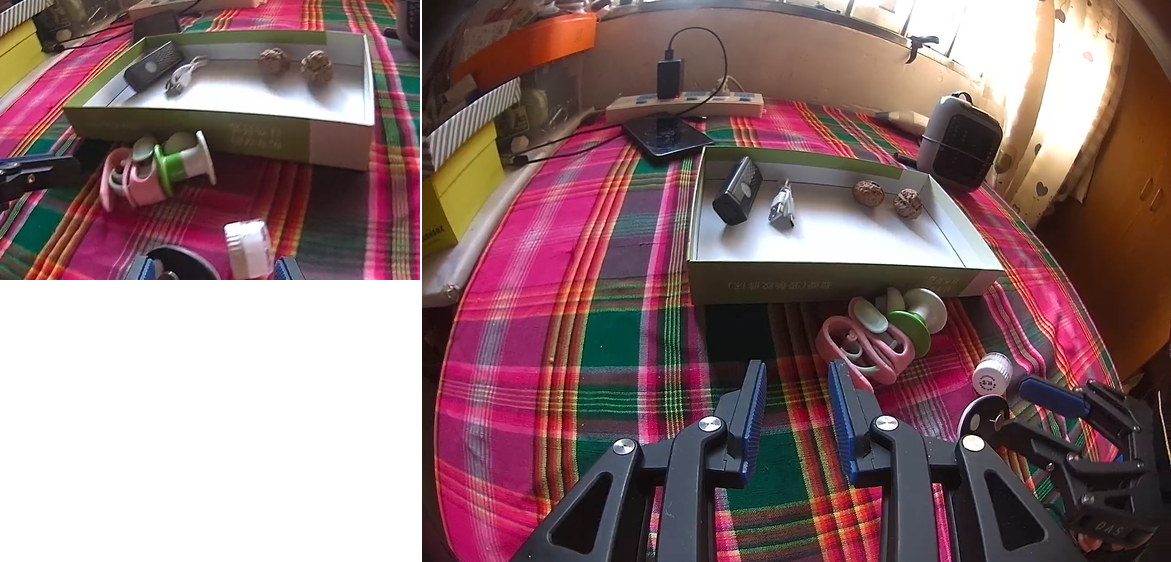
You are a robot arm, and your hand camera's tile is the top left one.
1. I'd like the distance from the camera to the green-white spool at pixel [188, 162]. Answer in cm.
18.6 centimetres
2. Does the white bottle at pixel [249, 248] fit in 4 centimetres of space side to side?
yes
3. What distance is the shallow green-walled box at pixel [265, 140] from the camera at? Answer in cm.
19.3 centimetres
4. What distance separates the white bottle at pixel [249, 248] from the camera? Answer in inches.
5.3 inches
